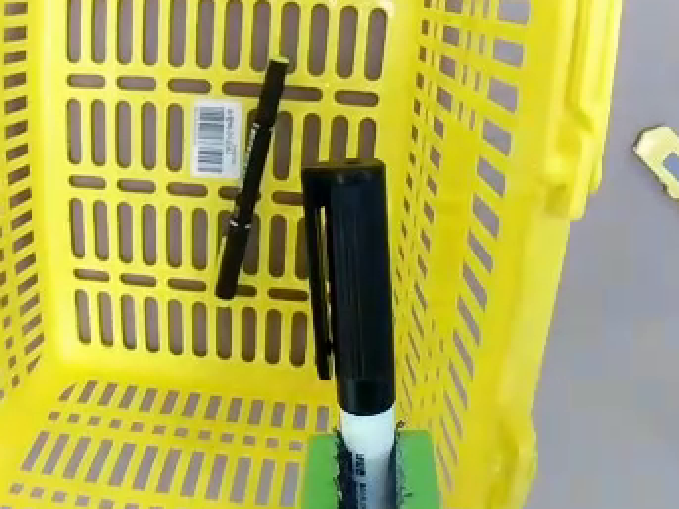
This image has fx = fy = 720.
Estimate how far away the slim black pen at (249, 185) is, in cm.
36.9
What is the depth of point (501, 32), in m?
0.20
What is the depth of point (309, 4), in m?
0.33
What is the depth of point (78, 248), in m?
0.38
